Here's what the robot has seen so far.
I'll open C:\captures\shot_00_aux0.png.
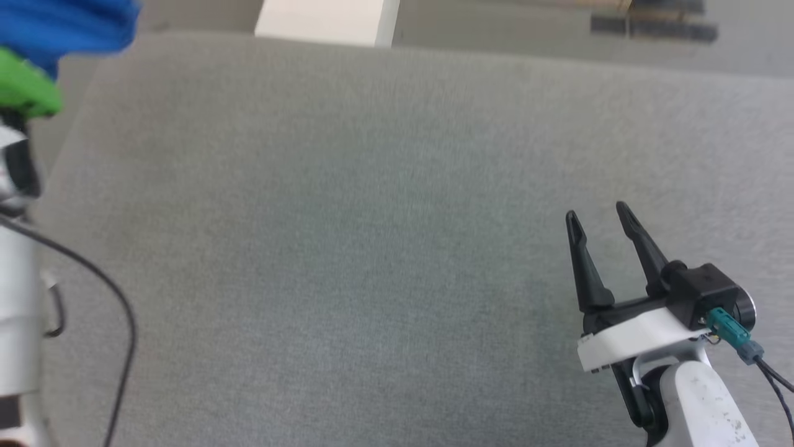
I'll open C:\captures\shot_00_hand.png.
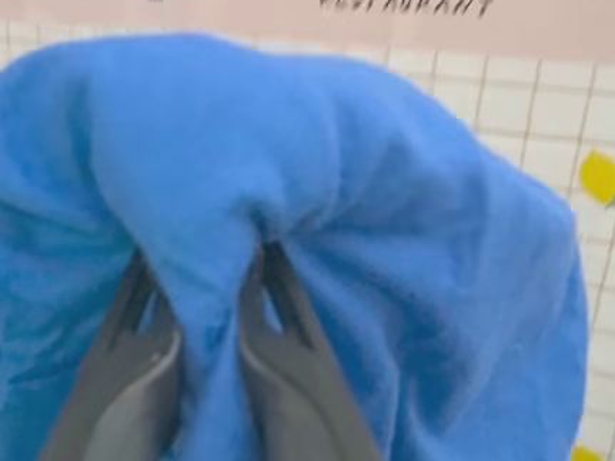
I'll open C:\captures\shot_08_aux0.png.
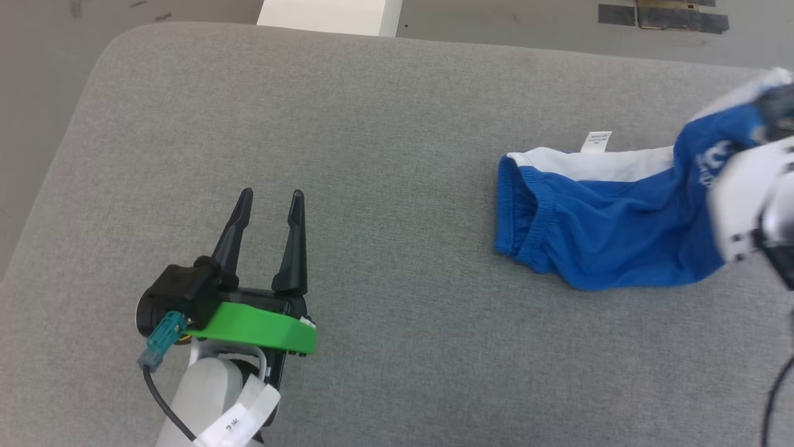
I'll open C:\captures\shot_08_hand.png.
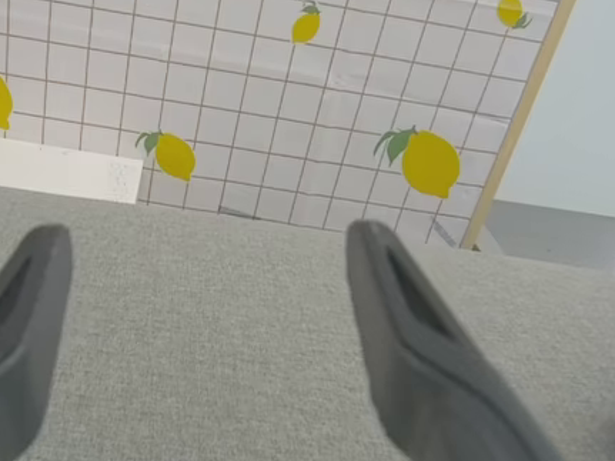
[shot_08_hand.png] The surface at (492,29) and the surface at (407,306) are 836 mm apart.
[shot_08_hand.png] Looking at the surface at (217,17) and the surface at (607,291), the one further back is the surface at (217,17).
